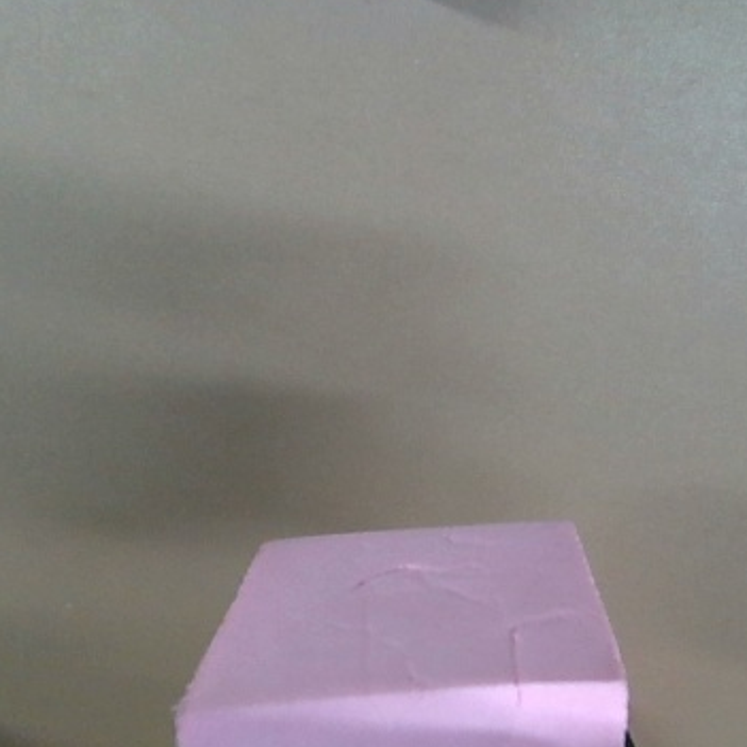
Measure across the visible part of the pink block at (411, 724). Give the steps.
Actual span ≈ 6.3 cm
Edges: (177, 724), (624, 724)
Apparent span = 624 - 177 = 447 px
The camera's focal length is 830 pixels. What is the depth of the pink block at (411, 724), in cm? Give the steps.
Distance = focal length · actual span / apparent span = 830 · 6.3 / 447 = 11.7 cm
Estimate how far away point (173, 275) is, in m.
0.33
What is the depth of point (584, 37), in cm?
30.2
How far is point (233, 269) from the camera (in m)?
0.33
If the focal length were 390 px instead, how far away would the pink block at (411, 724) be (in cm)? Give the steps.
Distance = focal length · actual span / apparent span = 390 · 6.3 / 447 = 5.5 cm
